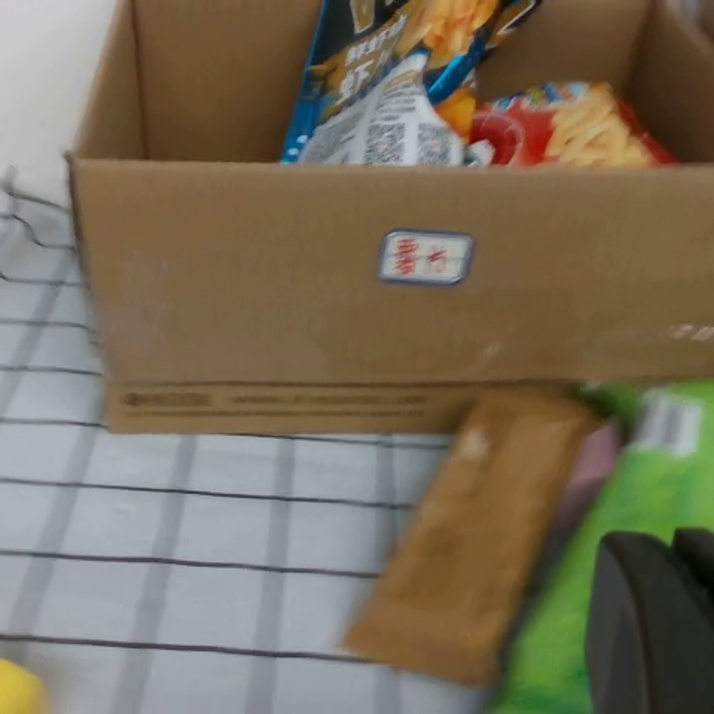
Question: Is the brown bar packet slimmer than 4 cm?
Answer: no

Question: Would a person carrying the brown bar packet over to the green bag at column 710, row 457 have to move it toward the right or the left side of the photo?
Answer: right

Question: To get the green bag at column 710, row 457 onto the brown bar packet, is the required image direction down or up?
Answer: down

